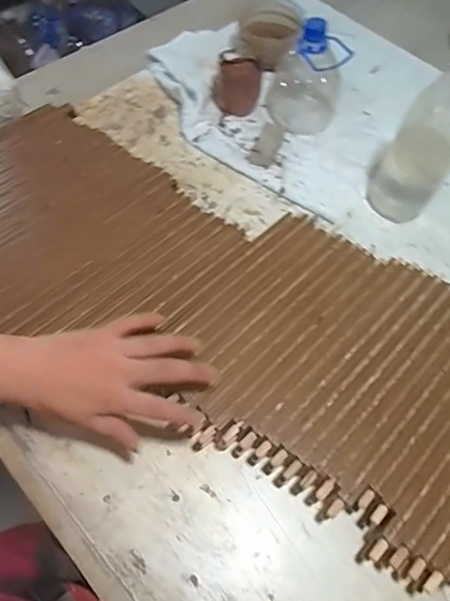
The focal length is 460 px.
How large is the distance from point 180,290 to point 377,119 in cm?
44.4

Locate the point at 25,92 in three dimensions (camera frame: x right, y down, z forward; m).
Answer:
(-0.302, -0.314, 0.701)

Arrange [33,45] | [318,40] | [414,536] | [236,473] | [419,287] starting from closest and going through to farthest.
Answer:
[414,536]
[236,473]
[419,287]
[318,40]
[33,45]

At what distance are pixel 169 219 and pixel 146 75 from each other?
0.330 m

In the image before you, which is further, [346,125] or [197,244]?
[346,125]

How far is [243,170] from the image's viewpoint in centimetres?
63.7

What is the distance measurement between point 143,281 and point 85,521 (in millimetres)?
233

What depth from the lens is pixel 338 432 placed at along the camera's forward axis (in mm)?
422

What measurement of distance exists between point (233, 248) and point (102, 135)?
23.7 cm

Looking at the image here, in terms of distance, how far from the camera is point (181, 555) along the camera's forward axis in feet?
1.331

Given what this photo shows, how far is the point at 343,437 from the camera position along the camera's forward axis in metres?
0.420

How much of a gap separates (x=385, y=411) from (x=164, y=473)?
0.216 metres

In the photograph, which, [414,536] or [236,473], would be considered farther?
[236,473]

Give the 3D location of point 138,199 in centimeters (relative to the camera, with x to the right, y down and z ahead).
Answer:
(-10.1, -11.7, 54.1)

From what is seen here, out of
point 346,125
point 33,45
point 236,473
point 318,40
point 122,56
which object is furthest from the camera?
point 33,45

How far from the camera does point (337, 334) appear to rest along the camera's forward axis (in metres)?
0.471

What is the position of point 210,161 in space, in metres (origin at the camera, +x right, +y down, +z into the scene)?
(-0.020, -0.194, 0.646)

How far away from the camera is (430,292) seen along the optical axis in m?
0.505

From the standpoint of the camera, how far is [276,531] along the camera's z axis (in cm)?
42.0

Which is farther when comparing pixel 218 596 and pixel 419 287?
pixel 419 287

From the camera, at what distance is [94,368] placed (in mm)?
377

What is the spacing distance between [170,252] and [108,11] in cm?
144.4

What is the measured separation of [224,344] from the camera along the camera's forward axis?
0.457 m
